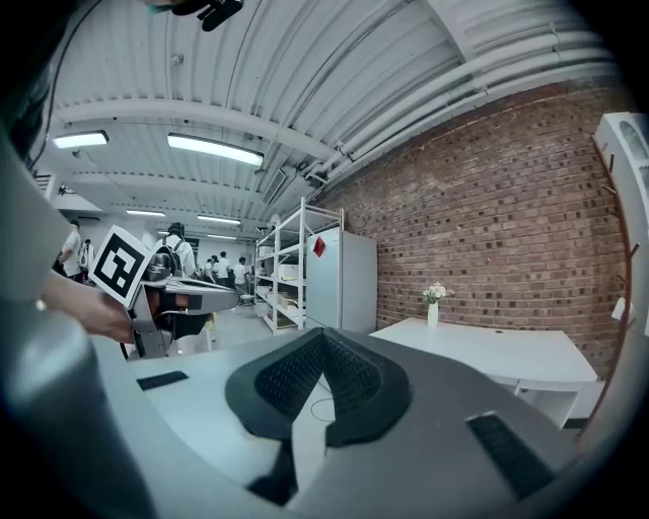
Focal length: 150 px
### What's the camera's distance to the point at (379, 160)?
1.64 m

### Which is nearest the camera out of the point at (421, 146) and the point at (331, 159)?
the point at (421, 146)

### Checking: how far is the point at (260, 202) from my camera right now?
3.36 m

### How far from the camera would you say the point at (382, 317) is?
1.47 m

### Can you estimate how far the point at (382, 317) is from the point at (260, 202)?
3.42 m

### How far away from the viewer does the point at (353, 396) sit?
0.07 m

### does the camera sit more than 0.6 m from the point at (458, 215)
Yes or no?
yes

